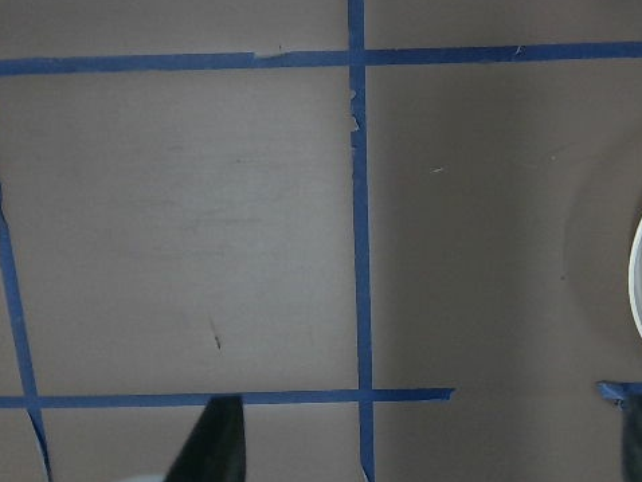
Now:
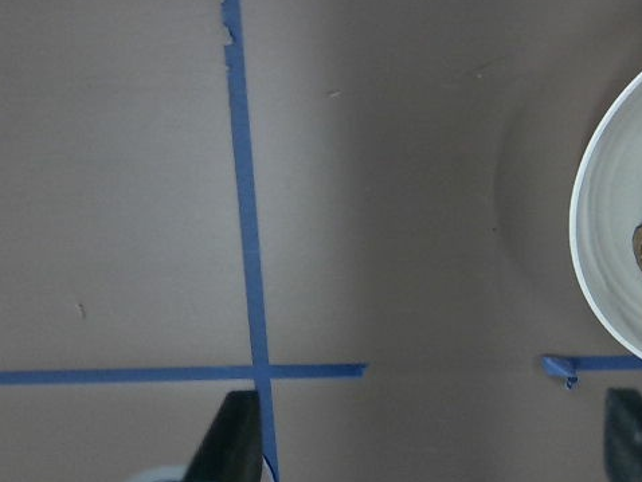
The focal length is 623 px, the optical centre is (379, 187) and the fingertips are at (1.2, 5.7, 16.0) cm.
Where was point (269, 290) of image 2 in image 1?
[376, 326]
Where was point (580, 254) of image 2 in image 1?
[636, 299]
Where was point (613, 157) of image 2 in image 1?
out of view
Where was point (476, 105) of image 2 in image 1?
[550, 180]
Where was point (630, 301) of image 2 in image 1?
out of view
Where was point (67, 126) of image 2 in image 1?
[218, 193]
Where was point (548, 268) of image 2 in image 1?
[605, 309]
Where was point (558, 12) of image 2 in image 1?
[616, 110]
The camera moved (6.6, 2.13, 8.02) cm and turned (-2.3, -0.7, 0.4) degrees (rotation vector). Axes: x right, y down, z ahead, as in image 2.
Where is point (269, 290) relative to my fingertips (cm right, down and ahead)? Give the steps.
In image 1: (376, 326)
Lens distortion: small
With the camera's turn undone = (376, 326) rotated by (2.3, 0.7, -0.4) degrees = (384, 300)
Disparity in x = 384 - 269 = 115 px
Pixels from centre = 384 - 379 = 5 px
Depth = (focal length * move right - pixels from centre * move ahead) / disparity = (623 * 6.6 - 5 * 8.02) / 115 = (4111.8 - 40.1) / 115 = 4071.7 / 115 = 35.4 cm
Right of the camera = (x - centre x) * depth / focal length = (269 - 379) * 35.4 / 623 = -6.3 cm
Down from the camera = (y - centre y) * depth / focal length = (290 - 187) * 35.4 / 623 = 5.9 cm
Offset = (right, down, depth) - fingertips = (-6.3, 5.9, 35.4) - (1.2, 5.7, 16.0) = (-7.5, 0.2, 19.4) cm
Between the fingers? no
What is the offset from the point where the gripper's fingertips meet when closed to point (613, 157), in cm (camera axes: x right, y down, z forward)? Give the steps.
In image 1: out of view, so can't triangulate
Estimated depth ≈ 32.5 cm
Right of the camera = (x - centre x) * depth / focal length = (613 - 379) * 32.5 / 623 = 12.2 cm
Down from the camera = (y - centre y) * depth / focal length = (157 - 187) * 32.5 / 623 = -1.6 cm
Offset = (right, down, depth) - fingertips = (12.2, -1.6, 32.5) - (1.2, 5.7, 16.0) = (11.0, -7.3, 16.5) cm
Between the fingers? no
